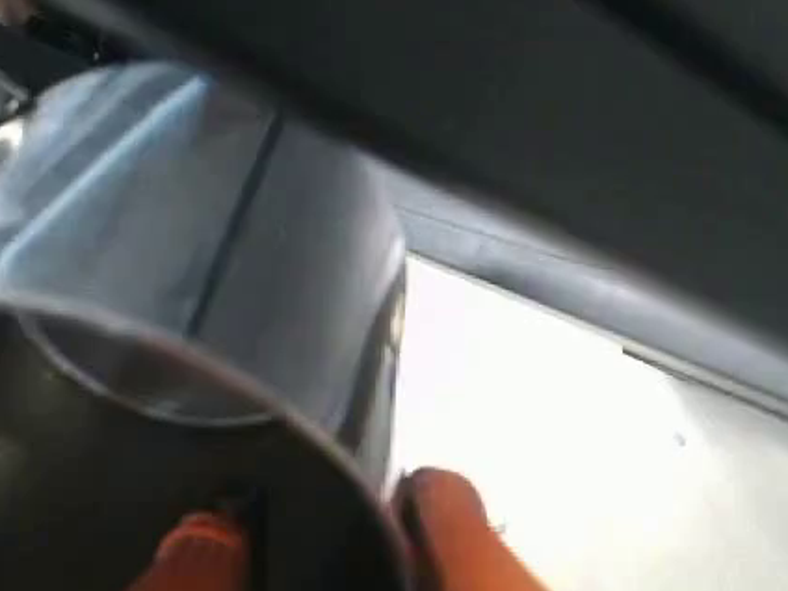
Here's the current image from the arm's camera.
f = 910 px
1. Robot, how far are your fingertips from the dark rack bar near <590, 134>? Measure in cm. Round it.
Approx. 8 centimetres.
